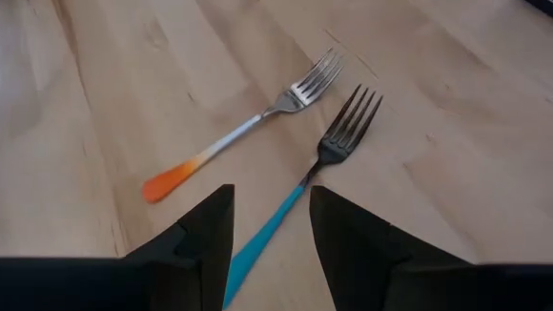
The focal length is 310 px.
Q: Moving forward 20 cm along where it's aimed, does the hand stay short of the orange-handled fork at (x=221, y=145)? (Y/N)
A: N.
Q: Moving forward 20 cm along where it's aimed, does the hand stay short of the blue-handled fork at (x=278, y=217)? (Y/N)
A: N.
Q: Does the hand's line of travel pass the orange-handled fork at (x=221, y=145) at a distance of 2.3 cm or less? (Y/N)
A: N.
